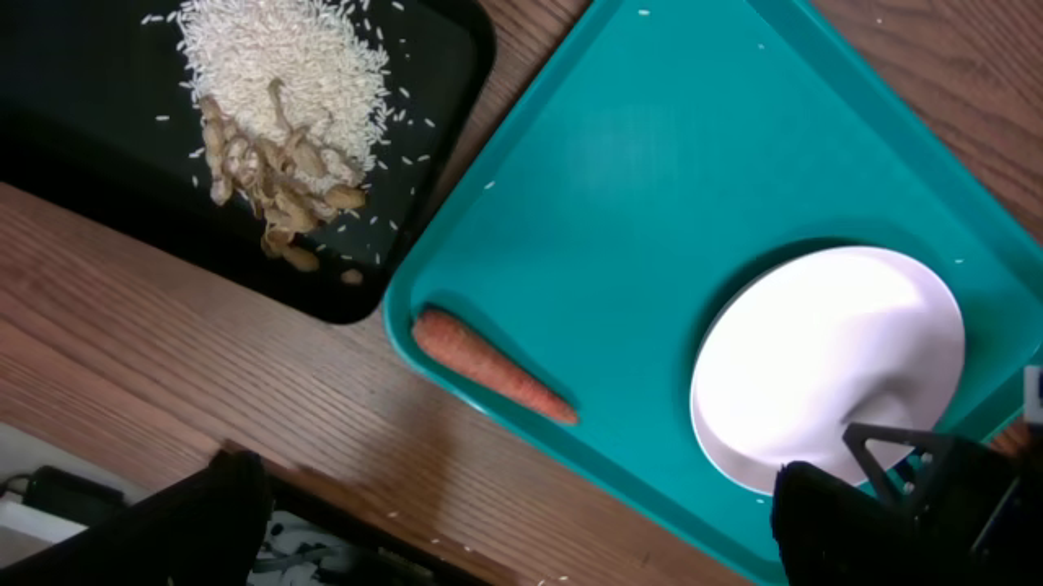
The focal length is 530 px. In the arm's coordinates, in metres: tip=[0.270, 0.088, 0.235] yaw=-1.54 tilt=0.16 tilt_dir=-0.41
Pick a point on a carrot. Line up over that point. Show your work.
Carrot: at (450, 342)
Going straight down, the gripper lands at: (494, 229)
Offset right in the picture ≈ -0.027 m
Offset up in the picture ≈ -0.065 m
Picture right, in the arm's axes = (cos(yaw), sin(yaw)) = (cos(-1.54), sin(-1.54)) = (0.031, -1.000)
Picture up, in the arm's axes = (-sin(yaw), cos(yaw)) = (1.000, 0.031)
Move = offset right × picture right + offset up × picture up = -0.027 × (0.031, -1.000) + (-0.065) × (1.000, 0.031) = (-0.066, 0.025) m
Target = tip + move = (0.270, 0.088) + (-0.066, 0.025) = (0.204, 0.113) m
Distance to move = √((-0.066)² + 0.025²) = 0.071 m
Lined up to begin with (within 0.02 m)? 0.071 ≥ 0.02, so no
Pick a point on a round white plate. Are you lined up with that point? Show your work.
Round white plate: at (831, 352)
Going straight down, the gripper lands at: (494, 229)
Offset right in the picture ≈ 0.230 m
Offset up in the picture ≈ -0.085 m
Picture right, in the arm's axes = (cos(yaw), sin(yaw)) = (cos(-1.54), sin(-1.54)) = (0.031, -1.000)
Picture up, in the arm's axes = (-sin(yaw), cos(yaw)) = (1.000, 0.031)
Move = offset right × picture right + offset up × picture up = 0.230 × (0.031, -1.000) + (-0.085) × (1.000, 0.031) = (-0.078, -0.233) m
Target = tip + move = (0.270, 0.088) + (-0.078, -0.233) = (0.192, -0.145) m
Distance to move = √((-0.078)² + (-0.233)²) = 0.246 m
Lined up (within 0.02 m)? 0.246 ≥ 0.02, so no
